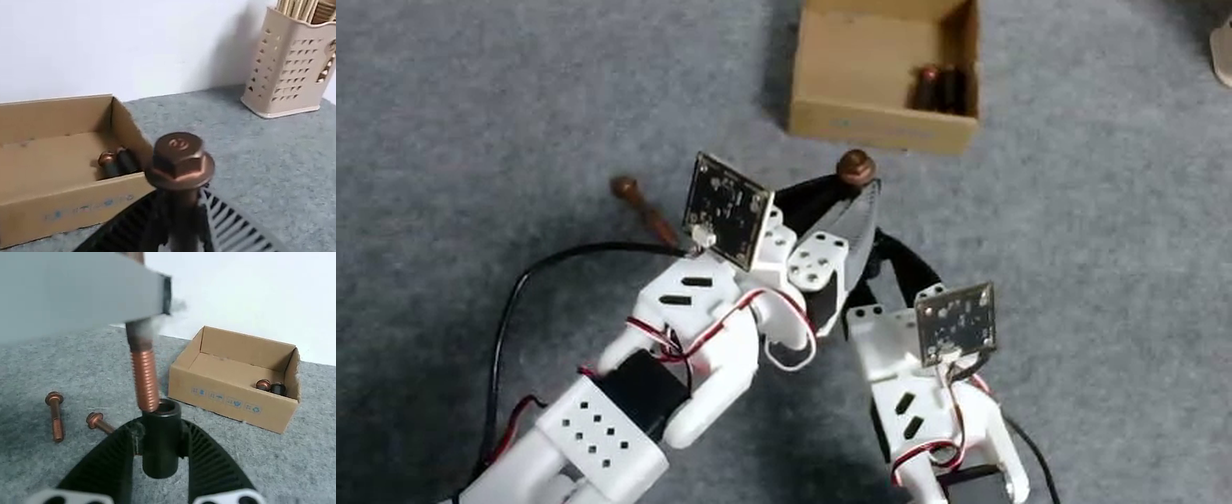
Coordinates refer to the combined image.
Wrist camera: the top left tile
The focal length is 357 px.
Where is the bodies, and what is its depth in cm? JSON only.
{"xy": [127, 162], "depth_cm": 39.2}
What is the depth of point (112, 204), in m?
0.330
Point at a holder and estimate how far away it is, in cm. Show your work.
Location: (299, 63)
Opposite edges: (283, 115), (309, 23)
Size in the image = √((309 - 283)² + (115 - 23)²) = 96 px
Real size ≈ 15.4 cm
Distance from the camera = focal length × real size / size in the image = 357 × 15.4 / 96 = 57.3 cm
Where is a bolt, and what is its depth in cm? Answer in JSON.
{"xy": [181, 159], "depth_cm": 10.3}
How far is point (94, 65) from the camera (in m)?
0.471
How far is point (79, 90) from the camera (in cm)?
48.0
